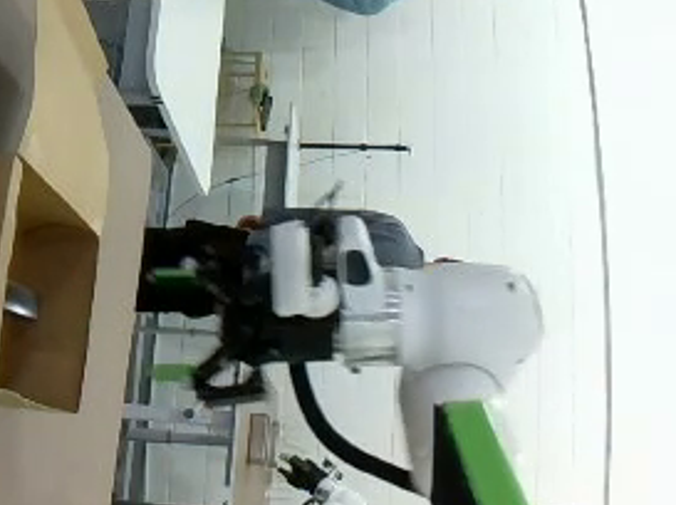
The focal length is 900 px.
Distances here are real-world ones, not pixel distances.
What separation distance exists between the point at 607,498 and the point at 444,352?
386.3 centimetres

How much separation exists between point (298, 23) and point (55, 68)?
460.1 cm

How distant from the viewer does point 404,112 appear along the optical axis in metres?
4.936

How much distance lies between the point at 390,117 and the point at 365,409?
161.3 centimetres

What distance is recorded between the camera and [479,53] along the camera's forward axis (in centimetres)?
503.0

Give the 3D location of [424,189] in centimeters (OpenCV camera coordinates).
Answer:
(47.0, -33.3, 479.8)

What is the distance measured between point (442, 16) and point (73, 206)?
4614mm

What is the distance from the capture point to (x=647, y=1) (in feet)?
16.489

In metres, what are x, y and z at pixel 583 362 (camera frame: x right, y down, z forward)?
(1.260, 0.565, 4.462)

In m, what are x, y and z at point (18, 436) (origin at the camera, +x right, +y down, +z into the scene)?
(-0.330, 0.199, 0.889)

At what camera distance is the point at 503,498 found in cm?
11.9

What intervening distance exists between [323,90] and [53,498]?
13.766 ft

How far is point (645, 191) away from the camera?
15.400 feet

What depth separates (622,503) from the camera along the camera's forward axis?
4.229m

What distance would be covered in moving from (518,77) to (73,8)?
441.0cm

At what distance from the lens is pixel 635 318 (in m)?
4.509

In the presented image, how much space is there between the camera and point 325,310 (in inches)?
28.96

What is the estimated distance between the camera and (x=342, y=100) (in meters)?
4.979
